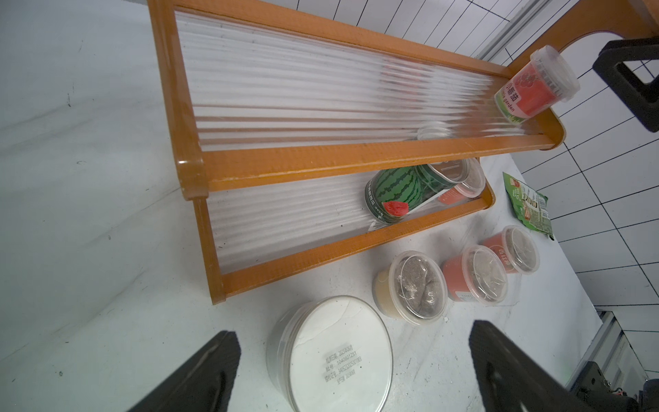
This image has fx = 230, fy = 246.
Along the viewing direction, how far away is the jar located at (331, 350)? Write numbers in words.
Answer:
seven inches
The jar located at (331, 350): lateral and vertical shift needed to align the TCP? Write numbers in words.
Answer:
left by zero inches / down by three inches
